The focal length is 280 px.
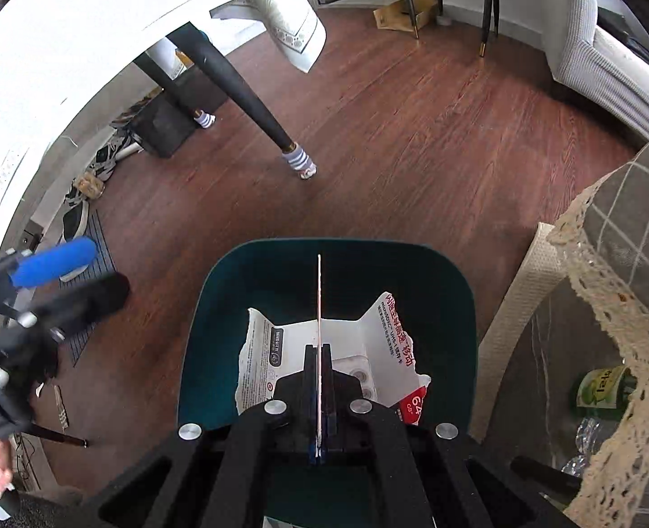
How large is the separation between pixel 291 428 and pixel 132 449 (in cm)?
74.7

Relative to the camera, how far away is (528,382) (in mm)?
251

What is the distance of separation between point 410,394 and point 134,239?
889mm

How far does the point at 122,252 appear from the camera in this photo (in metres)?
0.718

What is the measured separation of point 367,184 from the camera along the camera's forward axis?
0.576 meters

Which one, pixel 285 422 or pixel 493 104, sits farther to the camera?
pixel 493 104

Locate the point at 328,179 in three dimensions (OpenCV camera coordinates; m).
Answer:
(0.009, -0.190, 0.606)

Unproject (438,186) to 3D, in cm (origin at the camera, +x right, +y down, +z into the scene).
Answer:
(24.1, -16.6, 53.5)

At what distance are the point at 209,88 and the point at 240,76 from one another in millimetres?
599

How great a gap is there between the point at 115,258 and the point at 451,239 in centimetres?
95.0

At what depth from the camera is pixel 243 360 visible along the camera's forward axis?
12.0 cm

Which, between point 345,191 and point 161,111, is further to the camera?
point 161,111

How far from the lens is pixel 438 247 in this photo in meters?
0.485

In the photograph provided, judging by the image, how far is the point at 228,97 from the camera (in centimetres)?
90.0

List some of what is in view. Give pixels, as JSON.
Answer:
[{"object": "teal bin", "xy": [430, 292]}]

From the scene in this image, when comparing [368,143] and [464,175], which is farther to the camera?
[368,143]

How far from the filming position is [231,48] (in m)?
1.226

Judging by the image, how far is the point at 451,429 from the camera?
64 mm
